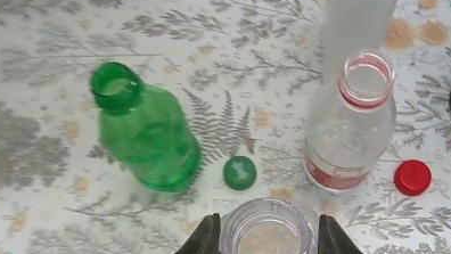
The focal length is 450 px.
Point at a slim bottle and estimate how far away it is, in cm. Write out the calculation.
Position in the image: (146, 133)
Endpoints: (114, 157), (172, 95)
Apparent size = sqrt((172 - 114)^2 + (157 - 95)^2) = 85 px
Physical size: about 5.8 cm
Depth = focal length * physical size / apparent size = 450 * 5.8 / 85 = 30.7 cm
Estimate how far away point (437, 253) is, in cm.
38.7
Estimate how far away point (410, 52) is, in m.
0.450
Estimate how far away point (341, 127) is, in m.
0.284
